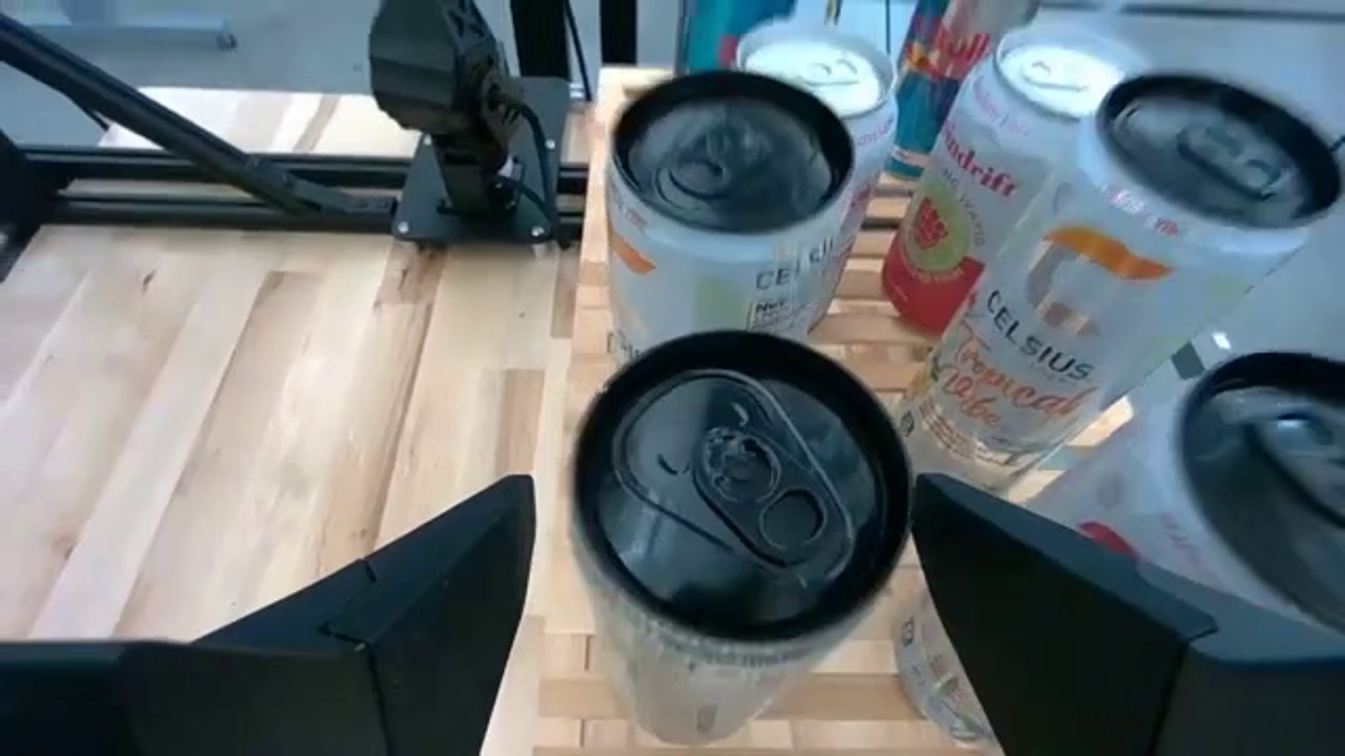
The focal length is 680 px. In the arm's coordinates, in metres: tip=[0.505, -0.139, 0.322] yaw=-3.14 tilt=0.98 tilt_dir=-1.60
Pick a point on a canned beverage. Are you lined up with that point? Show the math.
Canned beverage: pixel (736, 515)
Where the gripper would land if lowered straight down: (730, 497)
Error right in the image ≈ 0.001 m
Error up in the image ≈ -0.004 m
Image right, in the arm's axes = (cos(yaw), sin(yaw)) = (cos(-3.14), sin(-3.14)) = (-1.000, -0.002)
Image up, in the arm's axes = (-sin(yaw), cos(yaw)) = (0.002, -1.000)
Move = error right × image right + error up × image up = 0.001 × (-1.000, -0.002) + (-0.004) × (0.002, -1.000) = (-0.001, 0.004) m
Target = tip + move = (0.505, -0.139) + (-0.001, 0.004) = (0.504, -0.135) m
Length of the move = √((-0.001)² + 0.004²) = 0.004 m
Lined up (within 0.02 m)? 0.004 < 0.02, so yes
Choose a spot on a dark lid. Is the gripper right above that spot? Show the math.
Dark lid: pixel (736, 192)
Where the gripper would land if lowered straight down: (730, 497)
Error right in the image ≈ 0.004 m
Error up in the image ≈ 0.067 m
Image right, in the arm's axes = (cos(yaw), sin(yaw)) = (cos(-3.14), sin(-3.14)) = (-1.000, -0.002)
Image up, in the arm's axes = (-sin(yaw), cos(yaw)) = (0.002, -1.000)
Move = error right × image right + error up × image up = 0.004 × (-1.000, -0.002) + 0.067 × (0.002, -1.000) = (-0.004, -0.067) m
Target = tip + move = (0.505, -0.139) + (-0.004, -0.067) = (0.501, -0.206) m
Length of the move = √((-0.004)² + (-0.067)²) = 0.067 m
Lined up (within 0.02 m)? 0.067 ≥ 0.02, so no
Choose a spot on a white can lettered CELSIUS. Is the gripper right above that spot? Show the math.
White can lettered CELSIUS: pixel (1072, 316)
Where the gripper would land if lowered straight down: (730, 497)
Error right in the image ≈ 0.100 m
Error up in the image ≈ 0.071 m
Image right, in the arm's axes = (cos(yaw), sin(yaw)) = (cos(-3.14), sin(-3.14)) = (-1.000, -0.002)
Image up, in the arm's axes = (-sin(yaw), cos(yaw)) = (0.002, -1.000)
Move = error right × image right + error up × image up = 0.100 × (-1.000, -0.002) + 0.071 × (0.002, -1.000) = (-0.100, -0.071) m
Target = tip + move = (0.505, -0.139) + (-0.100, -0.071) = (0.405, -0.210) m
Length of the move = √((-0.100)² + (-0.071)²) = 0.123 m
Lined up (within 0.02 m)? 0.123 ≥ 0.02, so no
